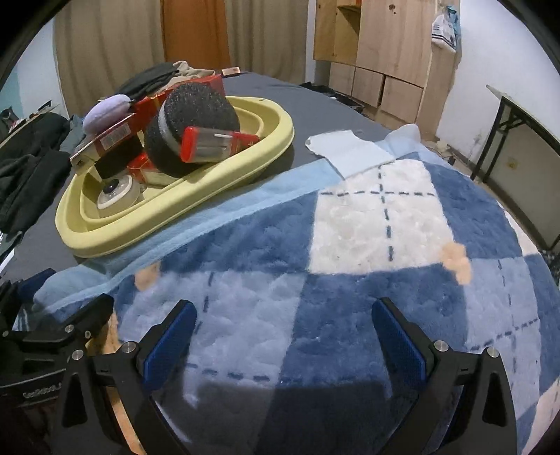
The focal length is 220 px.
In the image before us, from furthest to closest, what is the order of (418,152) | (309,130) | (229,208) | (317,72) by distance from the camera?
1. (317,72)
2. (309,130)
3. (418,152)
4. (229,208)

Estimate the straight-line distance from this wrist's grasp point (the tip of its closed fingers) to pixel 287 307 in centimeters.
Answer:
3.1

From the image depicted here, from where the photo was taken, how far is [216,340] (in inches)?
3.57

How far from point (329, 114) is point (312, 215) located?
0.193m

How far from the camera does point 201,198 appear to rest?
128mm

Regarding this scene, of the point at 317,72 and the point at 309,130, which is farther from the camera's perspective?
the point at 317,72

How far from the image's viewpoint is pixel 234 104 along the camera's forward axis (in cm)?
22.2

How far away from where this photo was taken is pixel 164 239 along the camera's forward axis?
4.73 inches

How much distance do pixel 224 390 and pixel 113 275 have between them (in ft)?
0.353

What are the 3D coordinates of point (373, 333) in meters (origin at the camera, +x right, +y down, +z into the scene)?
(0.042, 0.045, 0.086)

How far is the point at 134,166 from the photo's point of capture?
0.168 meters

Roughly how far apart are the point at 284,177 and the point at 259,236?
0.054 meters

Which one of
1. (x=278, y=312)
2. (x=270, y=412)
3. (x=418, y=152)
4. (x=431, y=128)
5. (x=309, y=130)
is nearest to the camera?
(x=270, y=412)

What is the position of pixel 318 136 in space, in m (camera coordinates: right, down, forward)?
(0.036, -0.098, 0.199)

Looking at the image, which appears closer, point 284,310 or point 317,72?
point 284,310

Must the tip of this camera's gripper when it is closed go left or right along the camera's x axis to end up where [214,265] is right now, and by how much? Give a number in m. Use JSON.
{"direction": "left", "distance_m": 0.039}

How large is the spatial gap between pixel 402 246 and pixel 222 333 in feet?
0.349

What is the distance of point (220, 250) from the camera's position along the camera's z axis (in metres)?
0.120

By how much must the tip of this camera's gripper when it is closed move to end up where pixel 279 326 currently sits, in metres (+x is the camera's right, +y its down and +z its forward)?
(-0.002, 0.005, -0.036)

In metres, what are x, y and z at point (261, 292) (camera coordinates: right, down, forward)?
(-0.010, 0.028, 0.104)

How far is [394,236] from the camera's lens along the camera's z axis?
4.54 inches

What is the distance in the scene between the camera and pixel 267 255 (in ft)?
0.383

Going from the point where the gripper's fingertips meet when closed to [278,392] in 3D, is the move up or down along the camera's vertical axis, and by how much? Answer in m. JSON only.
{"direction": "down", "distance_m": 0.030}

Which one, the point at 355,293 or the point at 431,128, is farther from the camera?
the point at 431,128

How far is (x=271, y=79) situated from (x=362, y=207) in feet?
1.569

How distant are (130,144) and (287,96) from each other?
0.261m

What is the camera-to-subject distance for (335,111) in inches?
10.27
